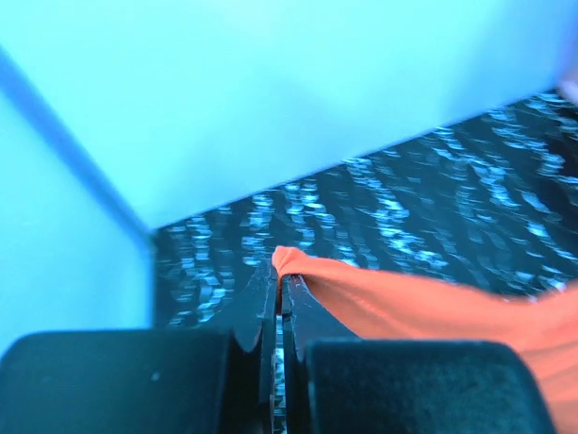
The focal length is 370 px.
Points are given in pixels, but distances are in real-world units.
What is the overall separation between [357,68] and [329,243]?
34.8 centimetres

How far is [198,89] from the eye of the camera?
673mm

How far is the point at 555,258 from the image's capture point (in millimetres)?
582

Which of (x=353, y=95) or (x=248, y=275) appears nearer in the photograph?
(x=248, y=275)

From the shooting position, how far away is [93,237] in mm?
676

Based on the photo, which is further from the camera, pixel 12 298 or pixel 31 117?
pixel 31 117

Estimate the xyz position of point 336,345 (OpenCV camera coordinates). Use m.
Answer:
(0.004, 0.012, 0.035)

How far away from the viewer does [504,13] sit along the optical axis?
0.72m

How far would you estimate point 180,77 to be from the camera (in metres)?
0.65

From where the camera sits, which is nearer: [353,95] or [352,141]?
[353,95]

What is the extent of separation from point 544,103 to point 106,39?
89.6 centimetres

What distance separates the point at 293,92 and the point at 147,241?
0.47 metres

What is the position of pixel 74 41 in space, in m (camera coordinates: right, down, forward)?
(-0.337, -0.275, 0.571)

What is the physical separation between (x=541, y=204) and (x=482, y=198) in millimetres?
95

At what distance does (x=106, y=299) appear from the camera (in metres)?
0.65

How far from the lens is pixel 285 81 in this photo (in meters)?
0.70

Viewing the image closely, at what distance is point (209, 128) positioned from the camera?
2.416 feet

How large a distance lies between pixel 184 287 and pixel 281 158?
34.9 centimetres

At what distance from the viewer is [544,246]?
0.60 metres

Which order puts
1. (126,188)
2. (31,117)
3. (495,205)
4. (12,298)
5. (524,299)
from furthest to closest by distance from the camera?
(126,188)
(495,205)
(31,117)
(524,299)
(12,298)

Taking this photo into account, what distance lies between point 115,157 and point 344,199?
473 millimetres

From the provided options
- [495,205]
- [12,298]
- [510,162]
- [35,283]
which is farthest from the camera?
[510,162]

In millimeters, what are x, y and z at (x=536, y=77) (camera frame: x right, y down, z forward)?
(573, -321, 847)
